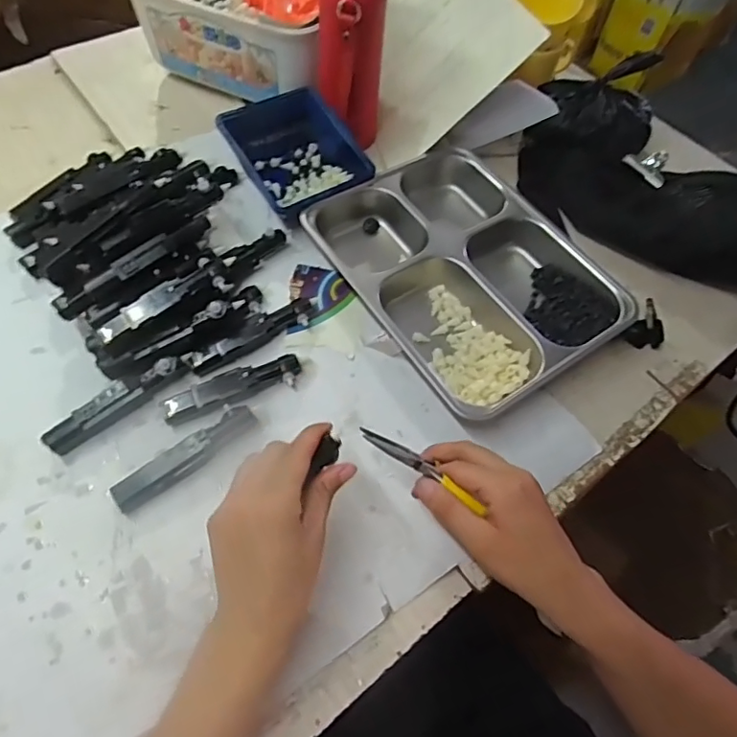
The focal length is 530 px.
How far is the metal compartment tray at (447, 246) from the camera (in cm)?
51.7
